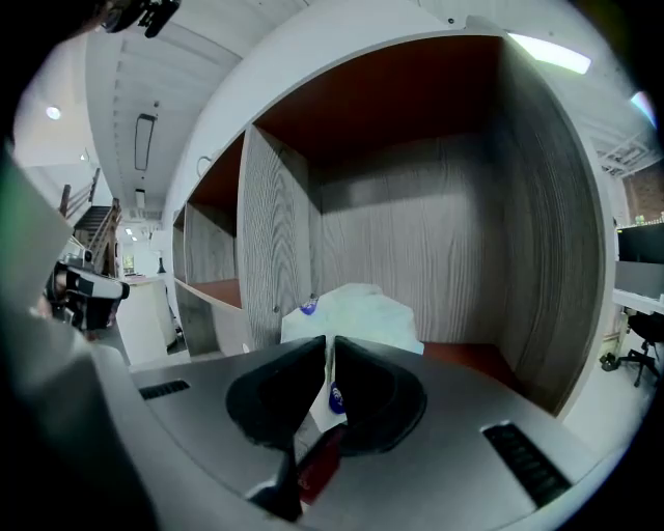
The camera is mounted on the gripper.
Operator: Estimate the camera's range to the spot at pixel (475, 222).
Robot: I'd say 13.8cm.
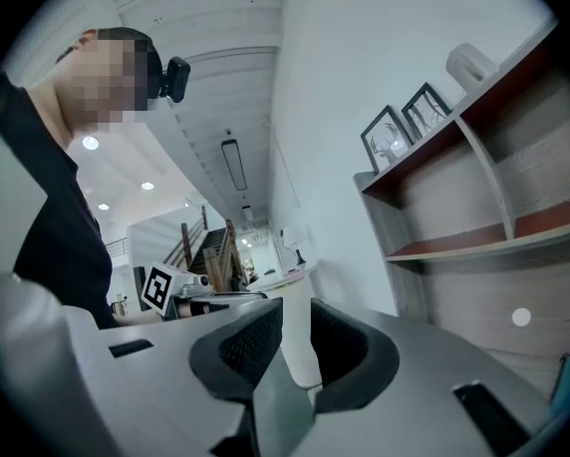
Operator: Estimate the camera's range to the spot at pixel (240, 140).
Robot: I'd say 197.7cm.
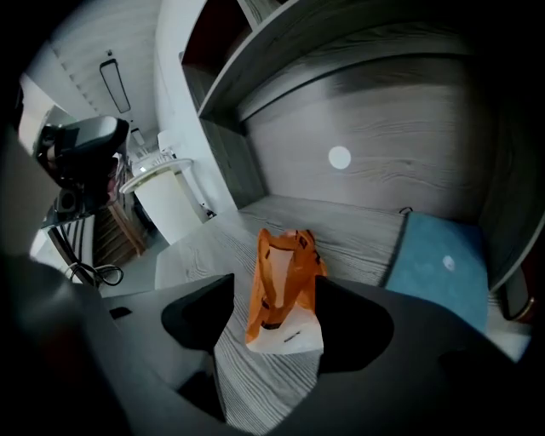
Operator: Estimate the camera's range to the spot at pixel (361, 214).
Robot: I'd say 23.9cm.
